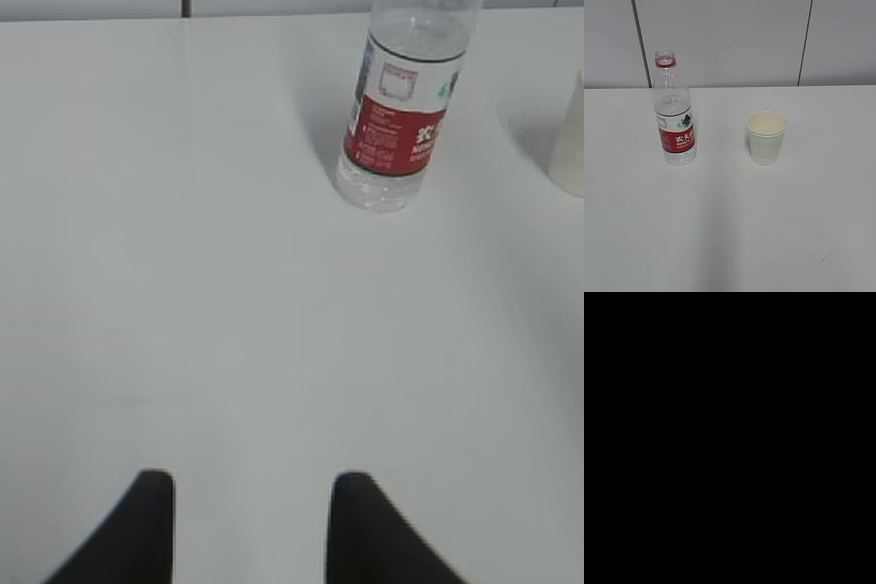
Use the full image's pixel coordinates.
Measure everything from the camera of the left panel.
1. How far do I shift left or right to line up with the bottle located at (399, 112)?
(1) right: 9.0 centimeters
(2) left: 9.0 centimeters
1
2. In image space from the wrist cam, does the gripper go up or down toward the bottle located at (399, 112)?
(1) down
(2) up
2
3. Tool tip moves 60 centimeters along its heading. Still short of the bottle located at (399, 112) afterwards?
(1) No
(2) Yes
1
